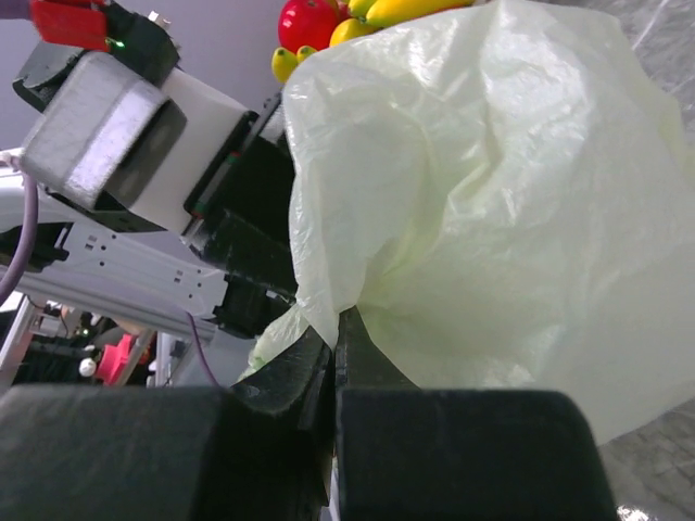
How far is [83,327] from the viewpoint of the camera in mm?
1345

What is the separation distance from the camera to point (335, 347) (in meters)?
0.104

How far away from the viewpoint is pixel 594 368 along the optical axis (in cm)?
14.8

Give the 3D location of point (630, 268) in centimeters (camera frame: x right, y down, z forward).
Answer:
(9.3, 0.4, 14.4)

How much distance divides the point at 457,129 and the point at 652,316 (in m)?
0.095

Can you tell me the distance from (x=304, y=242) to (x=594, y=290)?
99 mm

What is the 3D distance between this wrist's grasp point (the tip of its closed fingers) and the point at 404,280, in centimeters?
2.6

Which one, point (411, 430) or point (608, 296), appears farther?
point (608, 296)

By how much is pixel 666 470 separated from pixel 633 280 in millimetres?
202

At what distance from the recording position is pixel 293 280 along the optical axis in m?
0.184

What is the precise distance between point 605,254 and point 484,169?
5.1 cm

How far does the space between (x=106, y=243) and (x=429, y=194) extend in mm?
448

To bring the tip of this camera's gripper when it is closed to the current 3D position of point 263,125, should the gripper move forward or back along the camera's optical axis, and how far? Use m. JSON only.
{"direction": "forward", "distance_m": 0.023}

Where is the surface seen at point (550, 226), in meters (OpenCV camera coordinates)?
(0.068, -0.011, 0.148)

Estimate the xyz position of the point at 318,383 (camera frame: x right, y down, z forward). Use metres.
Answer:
(-0.007, 0.024, 0.082)

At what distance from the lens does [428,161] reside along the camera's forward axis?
0.164 metres

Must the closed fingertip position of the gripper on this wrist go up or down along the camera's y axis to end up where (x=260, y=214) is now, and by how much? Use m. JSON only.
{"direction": "up", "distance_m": 0.037}

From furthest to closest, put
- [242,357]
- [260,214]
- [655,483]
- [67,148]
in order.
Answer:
[242,357], [655,483], [260,214], [67,148]

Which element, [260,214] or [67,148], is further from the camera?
[260,214]

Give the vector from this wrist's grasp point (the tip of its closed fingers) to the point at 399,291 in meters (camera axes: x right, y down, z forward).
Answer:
(0.021, -0.007, 0.005)

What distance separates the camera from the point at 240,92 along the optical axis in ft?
2.500

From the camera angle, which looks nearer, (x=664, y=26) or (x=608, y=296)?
(x=608, y=296)

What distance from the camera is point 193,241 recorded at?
17.3 centimetres

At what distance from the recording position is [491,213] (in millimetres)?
153

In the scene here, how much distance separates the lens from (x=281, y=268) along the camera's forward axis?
180mm

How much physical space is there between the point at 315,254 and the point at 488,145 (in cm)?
8.0

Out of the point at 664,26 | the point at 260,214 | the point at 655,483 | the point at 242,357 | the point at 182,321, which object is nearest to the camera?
the point at 260,214
